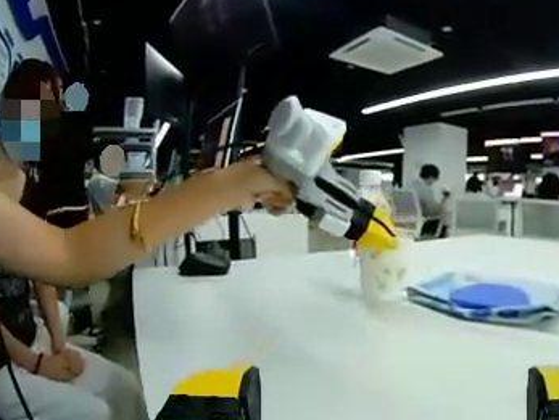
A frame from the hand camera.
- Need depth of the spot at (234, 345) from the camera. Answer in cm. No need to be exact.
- around 32 cm
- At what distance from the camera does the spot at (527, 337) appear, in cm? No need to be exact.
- around 26 cm
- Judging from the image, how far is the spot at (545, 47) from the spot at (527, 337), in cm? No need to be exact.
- around 434 cm
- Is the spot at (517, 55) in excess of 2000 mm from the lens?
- yes
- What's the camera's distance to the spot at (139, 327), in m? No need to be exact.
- around 0.36 m
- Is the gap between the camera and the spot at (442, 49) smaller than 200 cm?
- no
